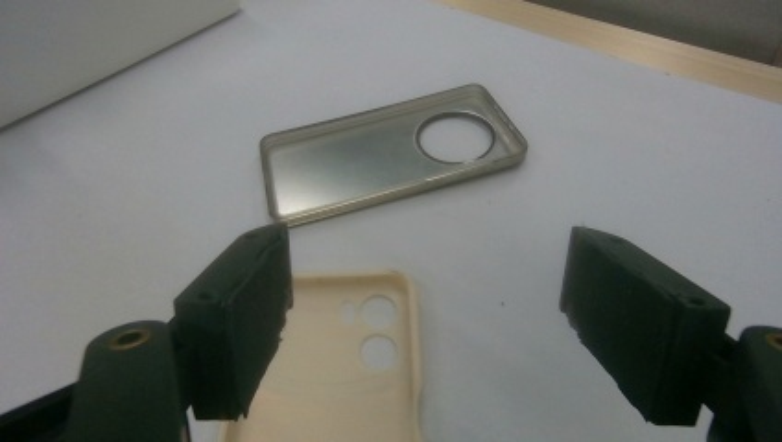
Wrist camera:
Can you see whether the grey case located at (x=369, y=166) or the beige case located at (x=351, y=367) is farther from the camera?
The grey case
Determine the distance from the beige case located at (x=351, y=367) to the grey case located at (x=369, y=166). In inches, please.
5.1 in
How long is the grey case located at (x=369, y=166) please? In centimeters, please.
17.2 cm
